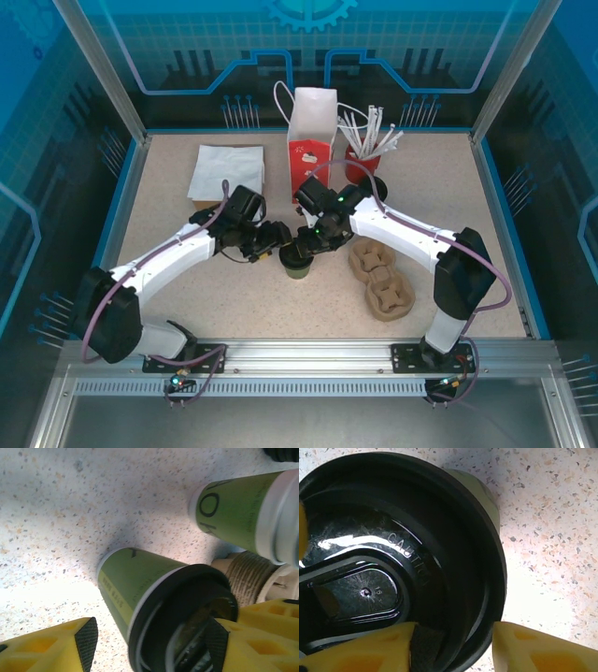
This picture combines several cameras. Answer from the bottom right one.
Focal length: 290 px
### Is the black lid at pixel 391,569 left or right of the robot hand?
left

